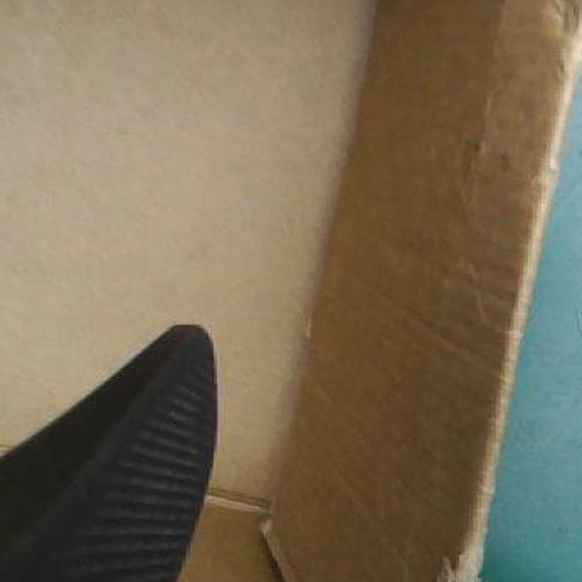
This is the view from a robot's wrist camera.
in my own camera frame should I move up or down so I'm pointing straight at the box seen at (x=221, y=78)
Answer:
up
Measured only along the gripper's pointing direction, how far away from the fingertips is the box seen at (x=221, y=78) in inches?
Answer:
5.6 in
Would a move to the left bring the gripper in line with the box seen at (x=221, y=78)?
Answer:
yes
